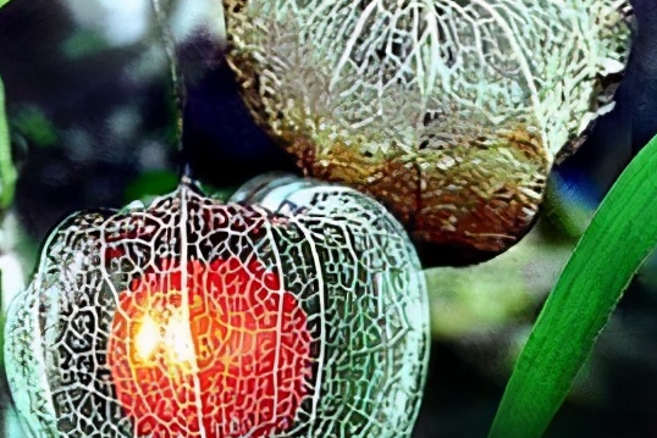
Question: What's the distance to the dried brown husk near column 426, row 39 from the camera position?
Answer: 23.2 cm

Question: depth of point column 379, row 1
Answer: 23.4 cm

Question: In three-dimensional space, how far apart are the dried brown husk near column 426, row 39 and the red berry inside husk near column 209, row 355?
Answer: 3.9 cm

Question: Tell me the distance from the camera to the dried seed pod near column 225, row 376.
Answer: 23.2 cm

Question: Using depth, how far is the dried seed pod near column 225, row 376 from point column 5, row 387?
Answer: 2.7 cm

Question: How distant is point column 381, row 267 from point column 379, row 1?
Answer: 2.8 cm

